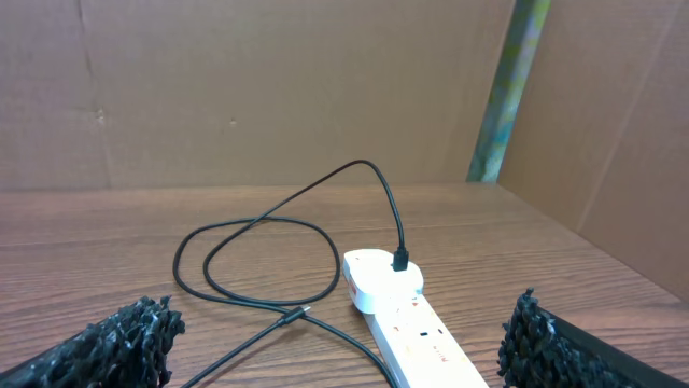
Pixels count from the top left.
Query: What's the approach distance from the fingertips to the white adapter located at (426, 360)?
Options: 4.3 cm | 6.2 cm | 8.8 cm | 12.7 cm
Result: 12.7 cm
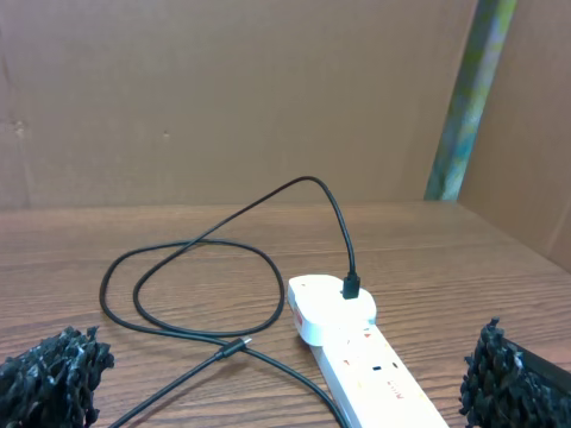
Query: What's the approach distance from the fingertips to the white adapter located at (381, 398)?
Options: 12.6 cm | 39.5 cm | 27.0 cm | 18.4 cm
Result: 12.6 cm
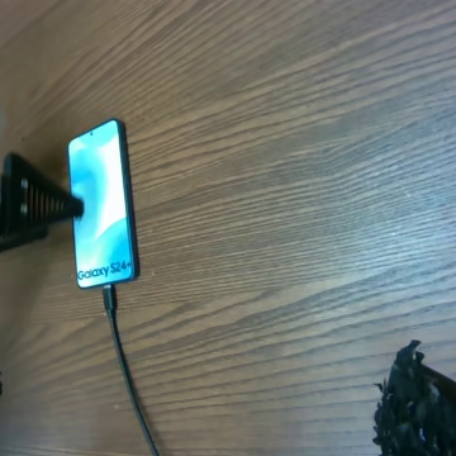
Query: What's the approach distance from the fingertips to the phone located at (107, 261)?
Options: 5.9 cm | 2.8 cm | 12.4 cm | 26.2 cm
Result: 26.2 cm
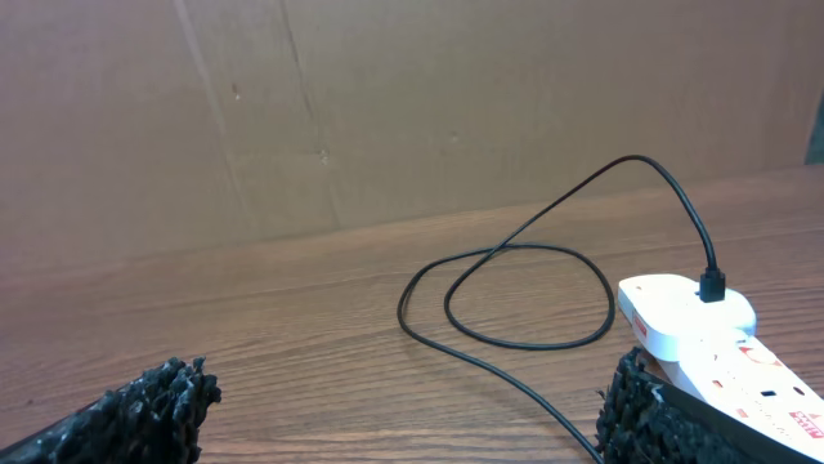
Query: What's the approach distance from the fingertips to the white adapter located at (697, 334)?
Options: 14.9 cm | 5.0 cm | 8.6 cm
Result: 14.9 cm
